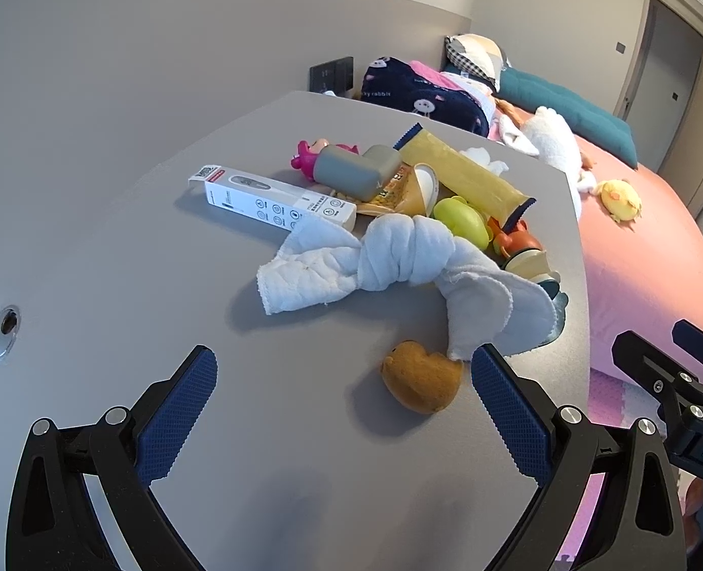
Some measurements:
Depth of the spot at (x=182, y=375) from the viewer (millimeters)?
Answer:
85 millimeters
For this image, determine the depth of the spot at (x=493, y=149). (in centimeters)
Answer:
40.1 centimeters
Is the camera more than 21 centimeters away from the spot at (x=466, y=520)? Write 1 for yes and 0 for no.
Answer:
0
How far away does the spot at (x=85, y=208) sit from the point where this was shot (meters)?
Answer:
0.246 meters
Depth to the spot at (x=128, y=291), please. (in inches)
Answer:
8.1 inches
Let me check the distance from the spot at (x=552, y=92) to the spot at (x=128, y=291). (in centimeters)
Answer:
219.8 centimeters
